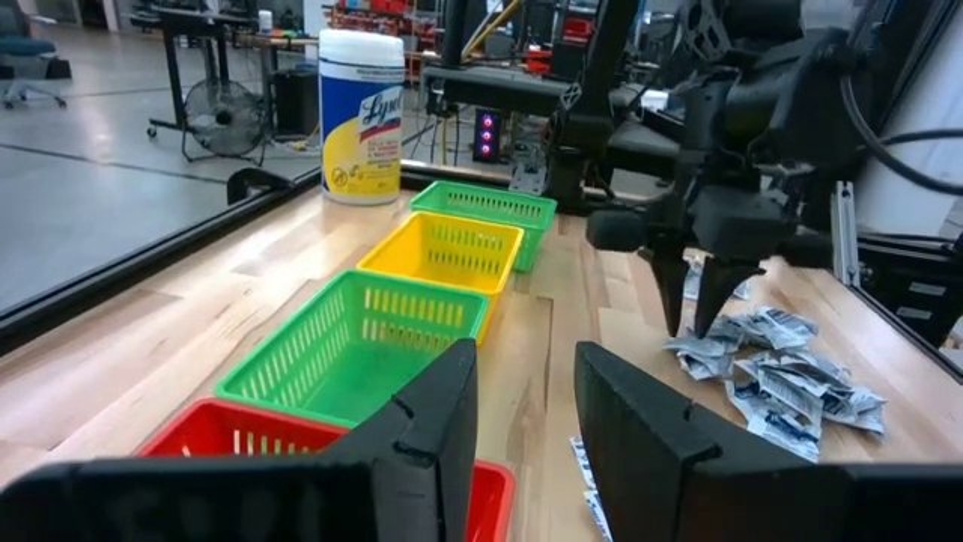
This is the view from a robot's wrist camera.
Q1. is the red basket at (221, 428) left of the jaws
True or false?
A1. True.

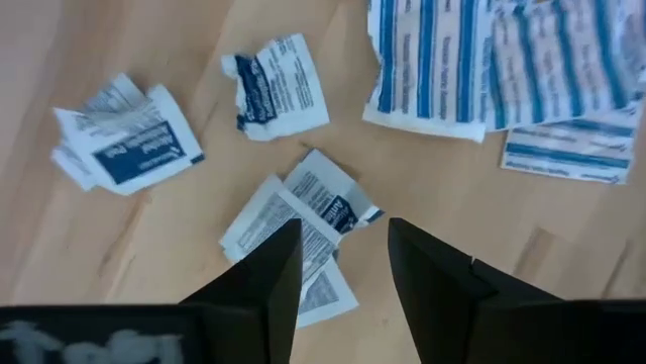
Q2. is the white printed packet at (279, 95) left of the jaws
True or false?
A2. True.

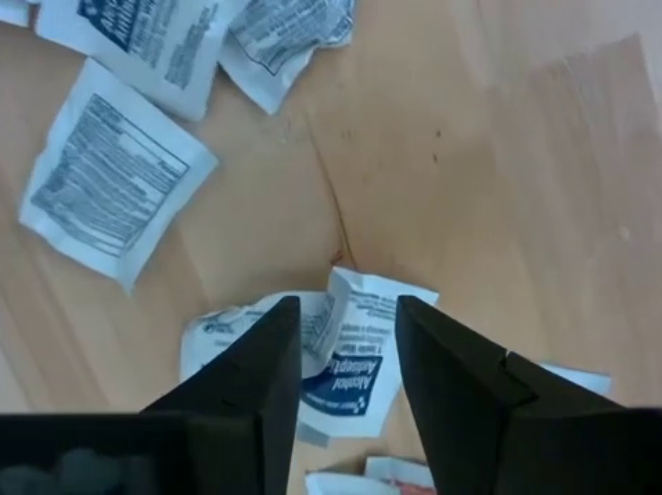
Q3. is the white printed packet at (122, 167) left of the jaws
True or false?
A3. True.

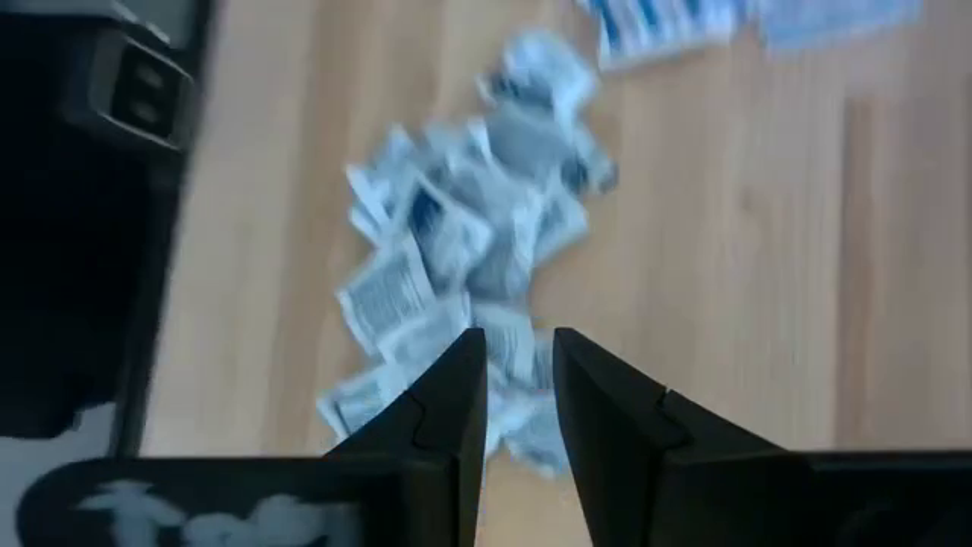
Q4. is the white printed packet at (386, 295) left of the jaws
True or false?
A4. True.

